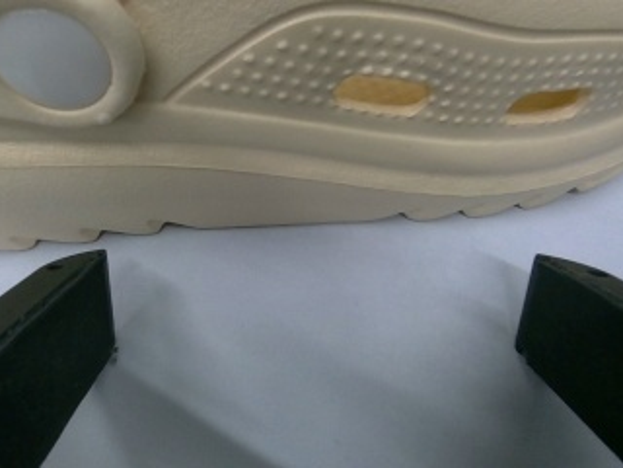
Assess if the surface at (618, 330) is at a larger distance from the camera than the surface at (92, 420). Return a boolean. false
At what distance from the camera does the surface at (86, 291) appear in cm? 7 centimeters
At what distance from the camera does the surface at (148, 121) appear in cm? 9 centimeters
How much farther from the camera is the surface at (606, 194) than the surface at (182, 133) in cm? 6 centimeters
